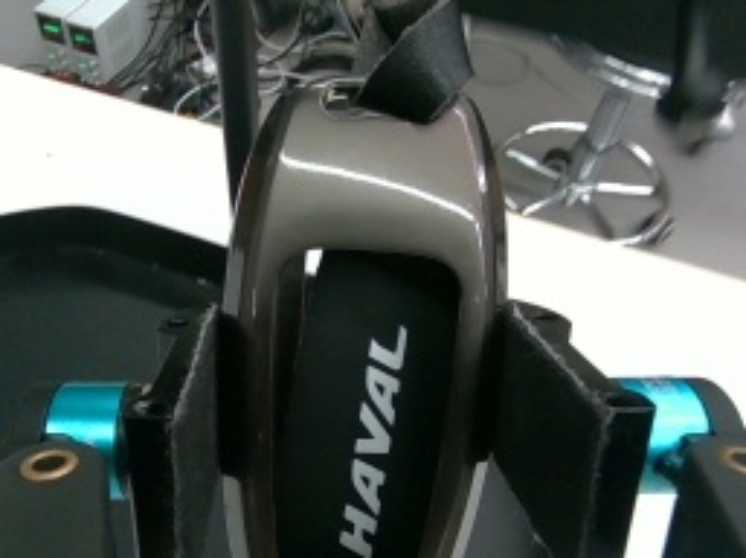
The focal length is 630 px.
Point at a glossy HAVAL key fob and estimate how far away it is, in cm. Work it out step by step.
Location: (349, 385)
Opposite edges: (223, 363), (478, 386)
Span in the image = √((478 - 223)² + (386 - 363)²) = 256 px
Real span ≈ 3.7 cm
Depth = focal length × real span / span in the image = 630 × 3.7 / 256 = 9.1 cm
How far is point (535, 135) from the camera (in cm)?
143.1
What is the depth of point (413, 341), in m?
0.087
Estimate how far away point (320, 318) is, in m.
0.087
